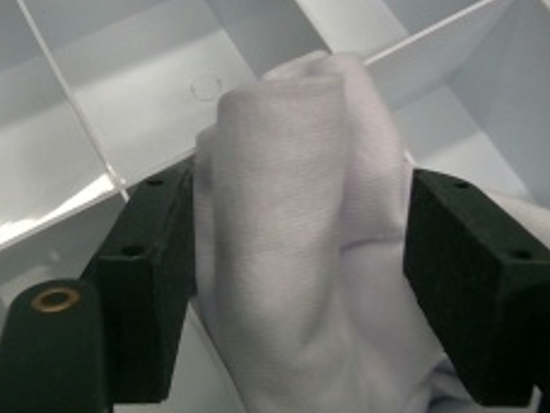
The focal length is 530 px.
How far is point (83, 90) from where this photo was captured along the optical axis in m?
0.252

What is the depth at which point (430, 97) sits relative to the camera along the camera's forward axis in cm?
29.4

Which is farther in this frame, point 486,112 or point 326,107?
point 486,112

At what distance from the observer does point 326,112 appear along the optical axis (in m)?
0.121

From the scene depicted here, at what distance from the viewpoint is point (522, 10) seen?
0.243m

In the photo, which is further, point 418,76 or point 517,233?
point 418,76

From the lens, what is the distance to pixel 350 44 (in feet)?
0.977

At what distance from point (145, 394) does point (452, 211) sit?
2.11 inches

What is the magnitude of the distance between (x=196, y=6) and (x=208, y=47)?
0.028 meters

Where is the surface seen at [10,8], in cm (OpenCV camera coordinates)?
(-11.7, -8.8, 22.2)

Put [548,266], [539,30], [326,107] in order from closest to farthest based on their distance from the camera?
[548,266]
[326,107]
[539,30]

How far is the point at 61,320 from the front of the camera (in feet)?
0.197

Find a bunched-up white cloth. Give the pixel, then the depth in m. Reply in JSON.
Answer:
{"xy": [307, 254], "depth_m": 0.129}

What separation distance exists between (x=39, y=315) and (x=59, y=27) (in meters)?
0.228

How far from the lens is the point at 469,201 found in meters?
0.088

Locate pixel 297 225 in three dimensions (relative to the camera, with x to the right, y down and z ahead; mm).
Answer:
(5, 5, 128)

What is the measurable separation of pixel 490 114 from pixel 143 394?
0.852 feet

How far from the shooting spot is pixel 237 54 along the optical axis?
0.274 metres
